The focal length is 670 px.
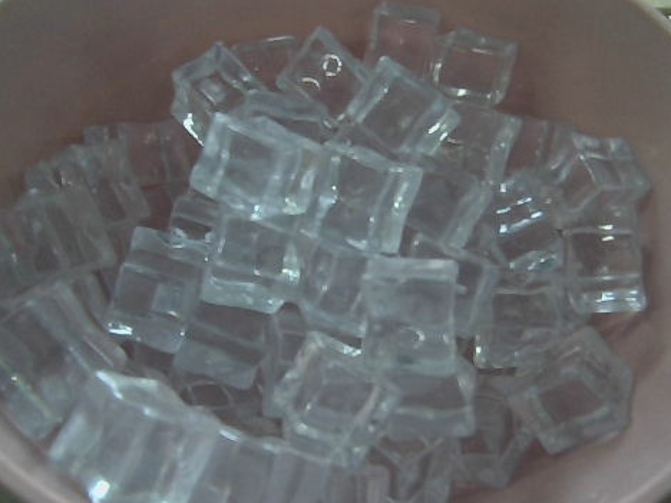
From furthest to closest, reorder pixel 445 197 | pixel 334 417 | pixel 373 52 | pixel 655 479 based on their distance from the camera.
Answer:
1. pixel 373 52
2. pixel 445 197
3. pixel 334 417
4. pixel 655 479

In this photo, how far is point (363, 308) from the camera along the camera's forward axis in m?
0.166

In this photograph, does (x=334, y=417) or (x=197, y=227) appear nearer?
(x=334, y=417)

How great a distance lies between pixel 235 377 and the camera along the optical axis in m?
0.180

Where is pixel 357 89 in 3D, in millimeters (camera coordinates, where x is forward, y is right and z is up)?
(203, 7, 49)

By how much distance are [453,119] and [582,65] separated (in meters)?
0.047

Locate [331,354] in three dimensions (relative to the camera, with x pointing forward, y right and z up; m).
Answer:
(0.160, -0.001, -0.025)

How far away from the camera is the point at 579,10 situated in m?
0.201

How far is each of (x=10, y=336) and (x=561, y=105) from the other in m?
0.173

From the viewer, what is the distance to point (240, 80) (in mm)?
205

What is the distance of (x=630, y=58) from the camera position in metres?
0.192

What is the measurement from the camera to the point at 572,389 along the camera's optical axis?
0.163 m

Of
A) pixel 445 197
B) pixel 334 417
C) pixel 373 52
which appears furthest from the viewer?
pixel 373 52

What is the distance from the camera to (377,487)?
0.157 metres

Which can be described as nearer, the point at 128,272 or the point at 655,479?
the point at 655,479

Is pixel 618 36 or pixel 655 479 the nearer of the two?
pixel 655 479

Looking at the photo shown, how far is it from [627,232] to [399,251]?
66 millimetres

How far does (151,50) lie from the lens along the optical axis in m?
0.213

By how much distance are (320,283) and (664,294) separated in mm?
94

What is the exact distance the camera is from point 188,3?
213 millimetres

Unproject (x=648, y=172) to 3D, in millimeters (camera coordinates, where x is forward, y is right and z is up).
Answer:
(191, 91, 23)

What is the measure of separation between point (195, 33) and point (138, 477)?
14.4 cm
